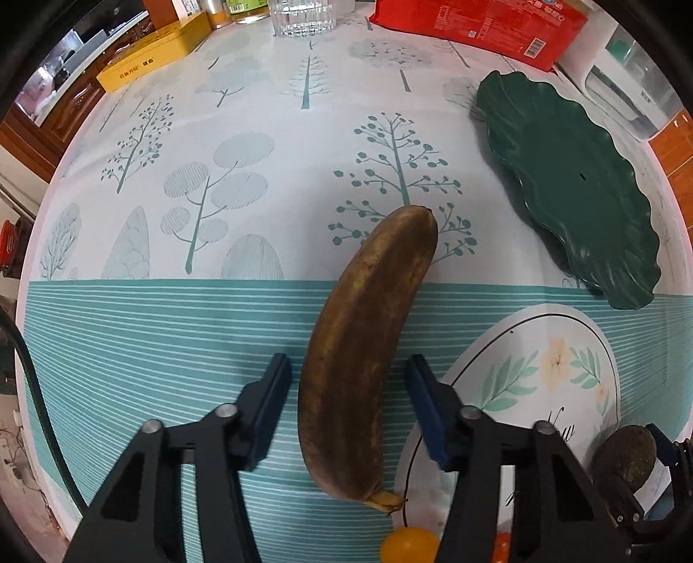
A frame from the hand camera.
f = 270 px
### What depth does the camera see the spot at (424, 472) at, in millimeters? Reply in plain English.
From the viewpoint of this photo, the spot at (424, 472) is 112 millimeters away.

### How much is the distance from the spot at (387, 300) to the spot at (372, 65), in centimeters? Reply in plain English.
The segment joining the spot at (387, 300) and the spot at (372, 65) has a length of 22.3 centimeters.

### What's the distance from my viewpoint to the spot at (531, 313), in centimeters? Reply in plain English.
From the viewpoint of this photo, the spot at (531, 313) is 12.9 centimeters away.

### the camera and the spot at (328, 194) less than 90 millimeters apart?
no

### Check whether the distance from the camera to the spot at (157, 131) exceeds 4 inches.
yes

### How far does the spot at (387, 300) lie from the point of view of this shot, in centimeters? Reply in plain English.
From the viewpoint of this photo, the spot at (387, 300) is 10.0 centimeters away.

